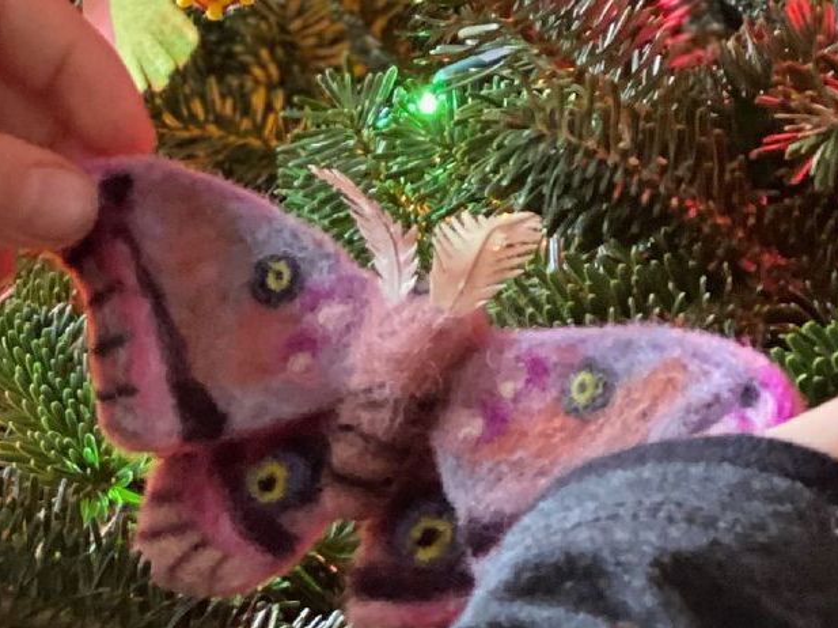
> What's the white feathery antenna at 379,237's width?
1.1 centimetres.
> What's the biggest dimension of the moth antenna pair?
4.7 centimetres.
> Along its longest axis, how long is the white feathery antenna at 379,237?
2.9 centimetres.
